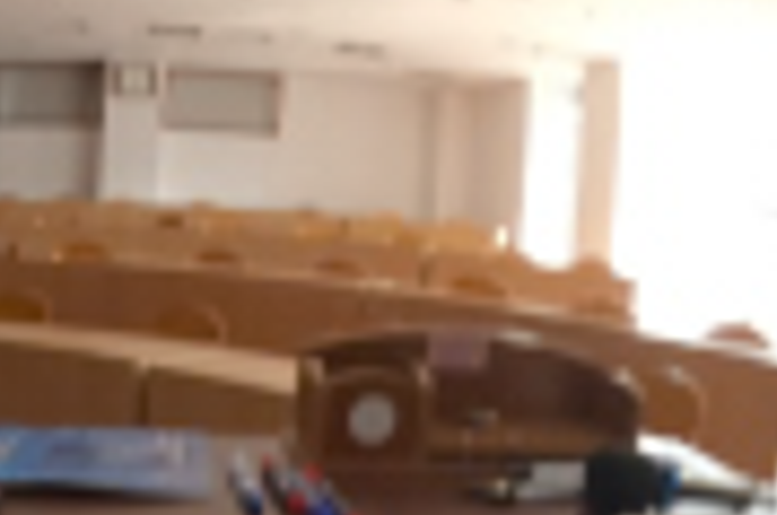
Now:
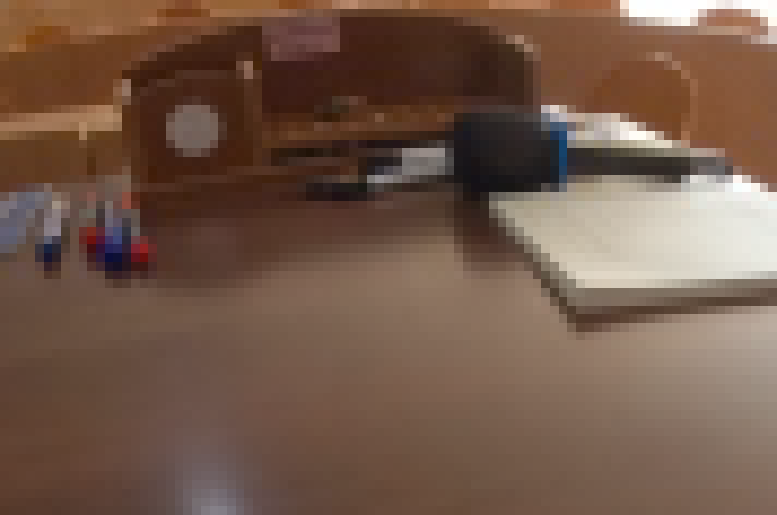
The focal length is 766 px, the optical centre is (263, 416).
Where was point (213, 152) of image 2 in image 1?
[384, 444]
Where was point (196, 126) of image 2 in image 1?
[374, 418]
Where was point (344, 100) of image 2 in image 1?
[483, 413]
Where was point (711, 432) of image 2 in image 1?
out of view
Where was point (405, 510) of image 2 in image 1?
out of view
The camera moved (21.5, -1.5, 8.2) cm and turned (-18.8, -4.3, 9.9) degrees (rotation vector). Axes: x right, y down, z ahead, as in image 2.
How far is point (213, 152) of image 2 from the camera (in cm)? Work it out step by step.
In image 1: (384, 444)
Lens distortion: too large to triangulate
Estimated depth ≈ 67.2 cm
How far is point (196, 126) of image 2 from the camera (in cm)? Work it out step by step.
In image 1: (374, 418)
Lens distortion: too large to triangulate
Estimated depth ≈ 66.4 cm
